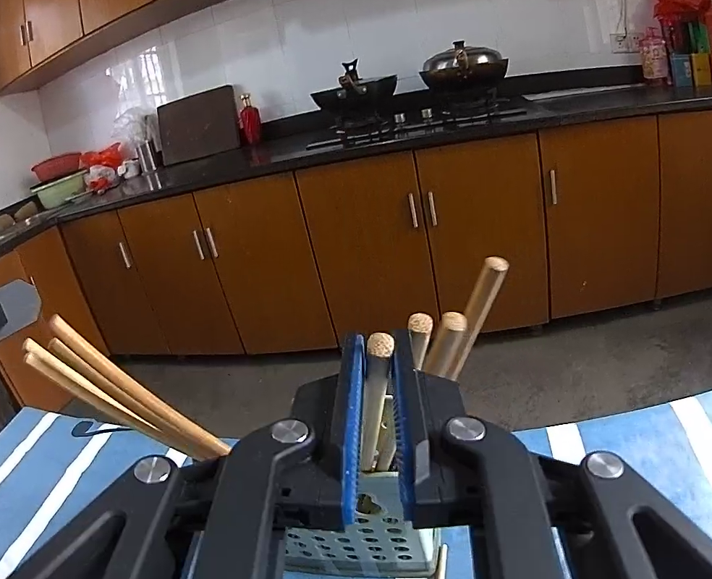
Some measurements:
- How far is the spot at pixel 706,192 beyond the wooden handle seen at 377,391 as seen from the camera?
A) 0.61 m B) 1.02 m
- B
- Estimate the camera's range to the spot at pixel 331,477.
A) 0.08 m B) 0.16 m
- A
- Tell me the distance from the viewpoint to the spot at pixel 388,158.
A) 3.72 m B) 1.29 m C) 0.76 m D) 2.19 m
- B
